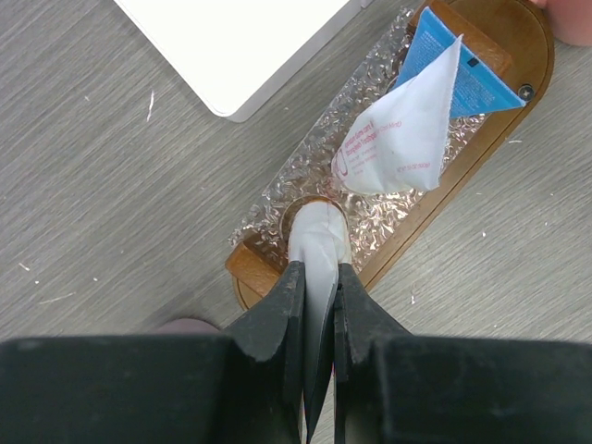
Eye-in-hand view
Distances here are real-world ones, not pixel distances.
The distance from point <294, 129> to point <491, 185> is 16 centimetres.
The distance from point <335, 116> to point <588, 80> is 22 centimetres.
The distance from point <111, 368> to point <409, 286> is 32 centimetres.
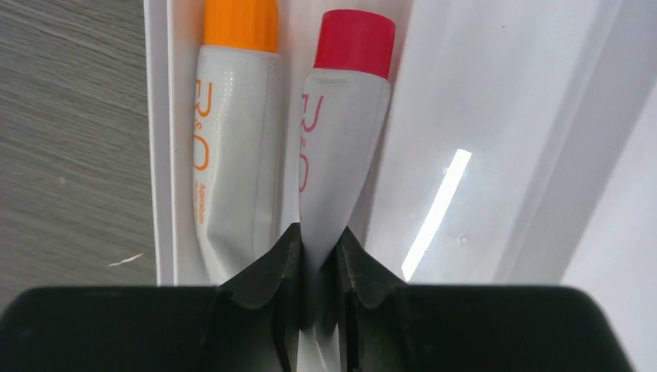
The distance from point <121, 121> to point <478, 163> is 17 centimetres.
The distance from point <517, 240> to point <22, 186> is 27 centimetres.
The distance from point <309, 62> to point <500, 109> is 8 centimetres.
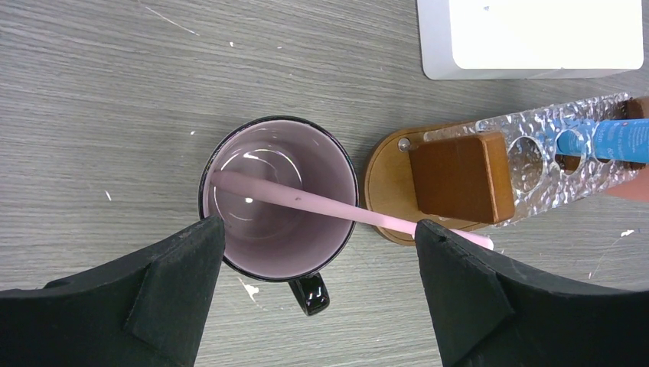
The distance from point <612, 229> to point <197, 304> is 52 centimetres.
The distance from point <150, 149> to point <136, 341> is 18 centimetres.
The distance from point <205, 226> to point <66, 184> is 15 centimetres.
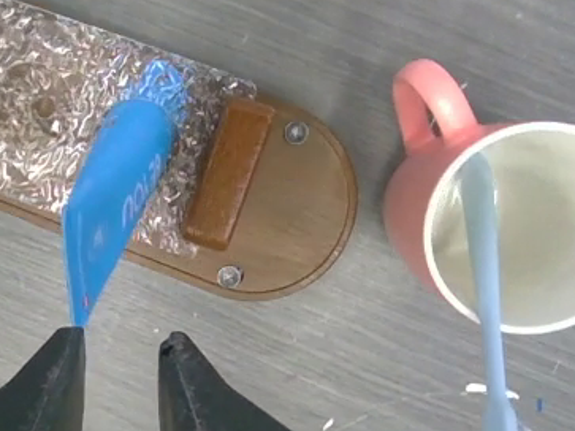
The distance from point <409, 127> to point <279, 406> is 17 centimetres.
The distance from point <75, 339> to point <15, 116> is 16 centimetres.
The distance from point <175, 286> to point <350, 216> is 10 centimetres.
